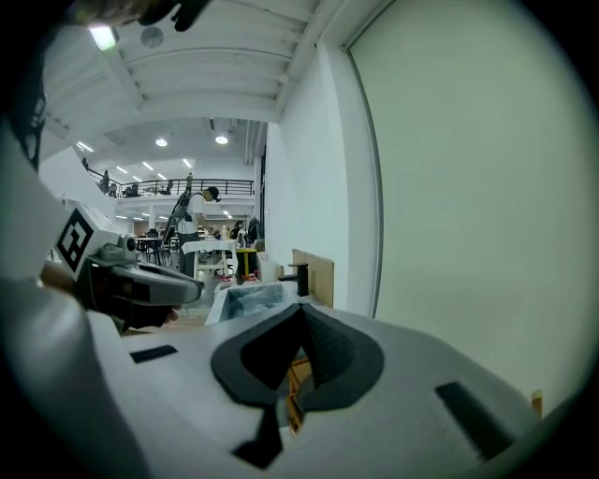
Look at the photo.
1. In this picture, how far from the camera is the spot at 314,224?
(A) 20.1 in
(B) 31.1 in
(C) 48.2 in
B
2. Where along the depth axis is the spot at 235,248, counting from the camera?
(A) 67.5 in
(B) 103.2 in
A
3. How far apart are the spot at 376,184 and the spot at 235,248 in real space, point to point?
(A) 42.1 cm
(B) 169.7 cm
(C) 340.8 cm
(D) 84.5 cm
B
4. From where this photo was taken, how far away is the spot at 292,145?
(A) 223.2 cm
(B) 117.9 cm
B
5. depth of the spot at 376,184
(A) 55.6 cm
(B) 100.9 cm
A
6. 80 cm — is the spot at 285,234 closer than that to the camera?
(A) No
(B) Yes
A
